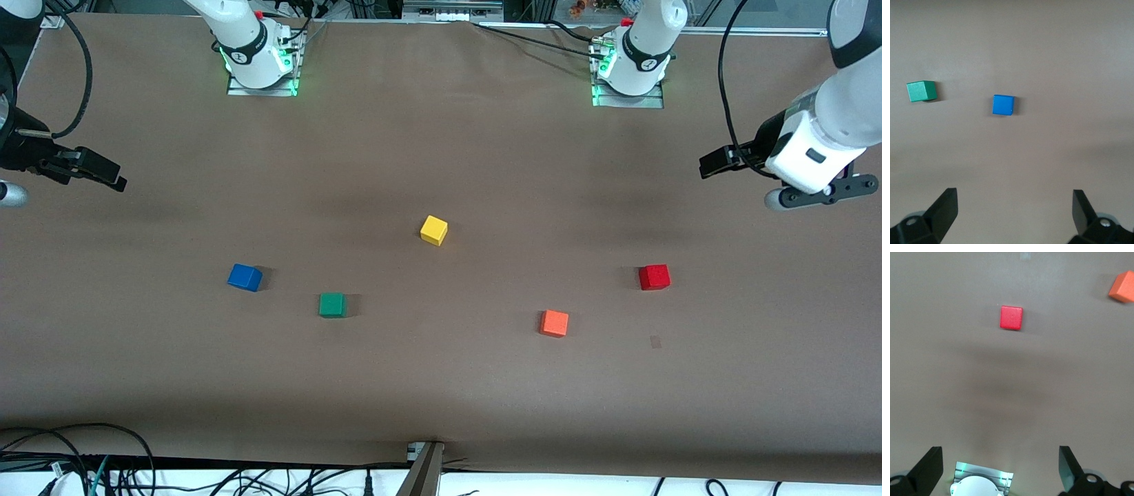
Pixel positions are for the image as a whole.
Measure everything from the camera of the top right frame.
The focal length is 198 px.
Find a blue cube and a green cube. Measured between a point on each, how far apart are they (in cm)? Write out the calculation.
Blue cube: pixel (1002, 105), depth ≈ 51.1 cm
Green cube: pixel (921, 91), depth ≈ 50.4 cm
Difference across the image ≈ 21.2 cm
Depth difference = 51.1 - 50.4 = 0.7 cm
Total distance = sqrt(difference across the image^2 + depth difference^2) = sqrt(21.2^2 + 0.7^2) = 21.2 cm
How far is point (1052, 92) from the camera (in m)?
0.54
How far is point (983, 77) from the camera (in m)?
0.54
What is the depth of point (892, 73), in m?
0.55
